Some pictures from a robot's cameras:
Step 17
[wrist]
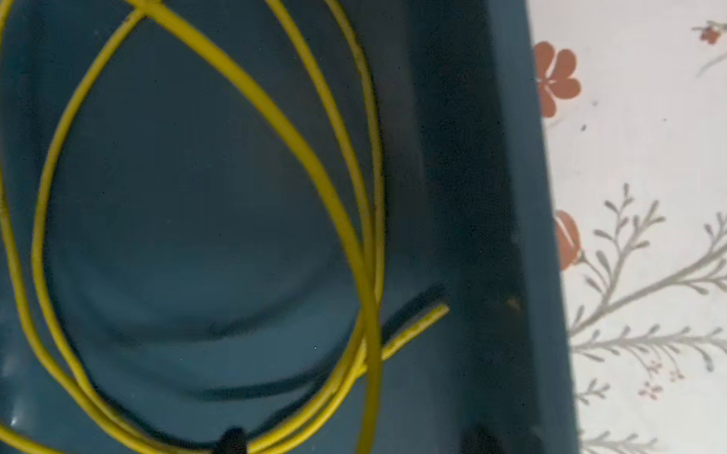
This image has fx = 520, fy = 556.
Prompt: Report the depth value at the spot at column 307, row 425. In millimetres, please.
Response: 152 millimetres

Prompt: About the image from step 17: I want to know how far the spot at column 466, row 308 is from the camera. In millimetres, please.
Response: 134 millimetres

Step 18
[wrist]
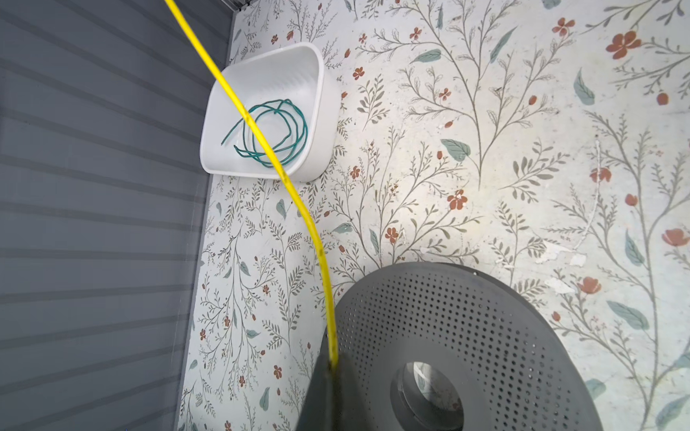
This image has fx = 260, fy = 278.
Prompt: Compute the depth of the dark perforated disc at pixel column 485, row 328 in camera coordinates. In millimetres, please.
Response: 189 millimetres

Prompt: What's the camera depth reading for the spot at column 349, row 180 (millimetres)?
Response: 343 millimetres

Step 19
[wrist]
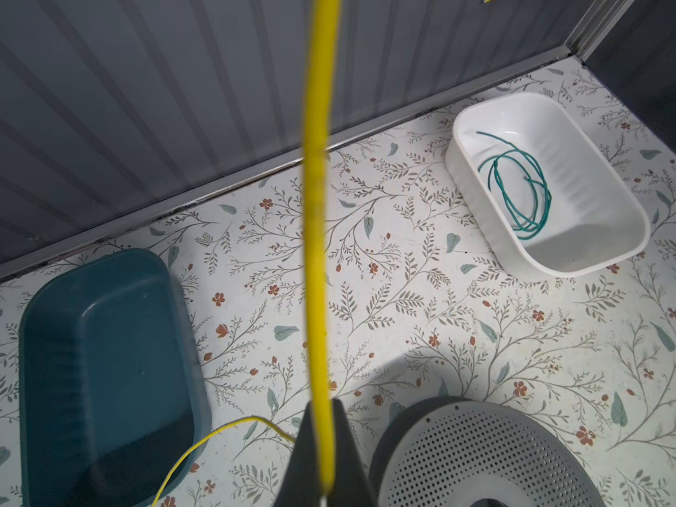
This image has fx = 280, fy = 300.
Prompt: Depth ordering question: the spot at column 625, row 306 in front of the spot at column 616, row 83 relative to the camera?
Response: yes

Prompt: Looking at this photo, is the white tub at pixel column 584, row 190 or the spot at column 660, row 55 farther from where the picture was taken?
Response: the spot at column 660, row 55

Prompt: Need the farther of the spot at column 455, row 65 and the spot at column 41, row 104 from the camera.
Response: the spot at column 455, row 65

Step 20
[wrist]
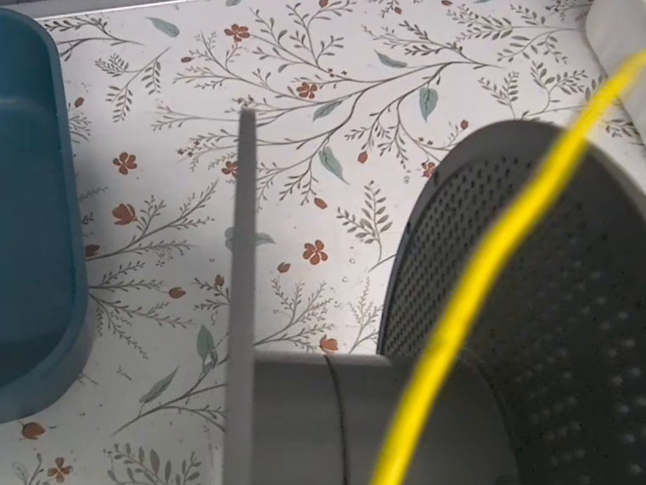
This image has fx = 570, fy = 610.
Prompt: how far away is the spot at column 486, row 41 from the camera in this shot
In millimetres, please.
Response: 504 millimetres

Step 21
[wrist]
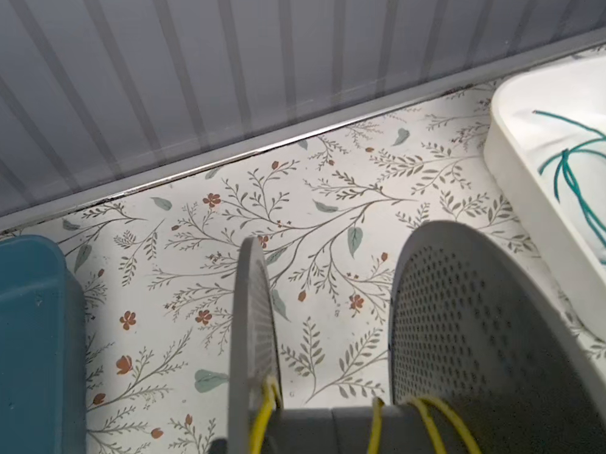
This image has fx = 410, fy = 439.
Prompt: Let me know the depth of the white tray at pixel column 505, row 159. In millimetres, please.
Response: 395 millimetres

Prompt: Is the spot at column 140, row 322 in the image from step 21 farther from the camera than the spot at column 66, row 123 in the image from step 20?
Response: yes

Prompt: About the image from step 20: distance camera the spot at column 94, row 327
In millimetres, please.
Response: 319 millimetres

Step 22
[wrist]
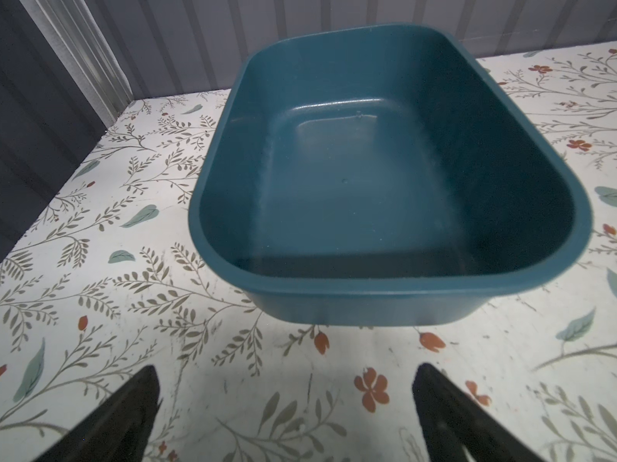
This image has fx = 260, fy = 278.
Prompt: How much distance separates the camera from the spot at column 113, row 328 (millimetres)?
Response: 154 millimetres

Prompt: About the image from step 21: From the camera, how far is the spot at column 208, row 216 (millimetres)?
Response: 427 millimetres

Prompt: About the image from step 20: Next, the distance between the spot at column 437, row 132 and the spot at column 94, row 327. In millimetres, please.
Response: 276 millimetres

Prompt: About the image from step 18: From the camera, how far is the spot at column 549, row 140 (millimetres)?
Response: 238 millimetres

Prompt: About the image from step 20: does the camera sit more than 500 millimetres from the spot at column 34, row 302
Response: no

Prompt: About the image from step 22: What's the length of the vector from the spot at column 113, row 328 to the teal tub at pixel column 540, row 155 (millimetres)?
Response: 244 millimetres

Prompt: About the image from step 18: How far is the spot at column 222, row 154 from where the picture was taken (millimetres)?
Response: 440 millimetres

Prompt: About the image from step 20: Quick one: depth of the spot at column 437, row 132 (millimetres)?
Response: 445 millimetres

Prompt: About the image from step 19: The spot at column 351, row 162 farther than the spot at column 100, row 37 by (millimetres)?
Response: 199 millimetres

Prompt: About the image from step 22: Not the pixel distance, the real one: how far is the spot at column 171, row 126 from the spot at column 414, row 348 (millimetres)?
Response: 318 millimetres

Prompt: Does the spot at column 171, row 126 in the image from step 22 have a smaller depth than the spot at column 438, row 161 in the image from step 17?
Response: no

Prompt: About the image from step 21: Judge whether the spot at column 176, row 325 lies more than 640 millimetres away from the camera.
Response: no

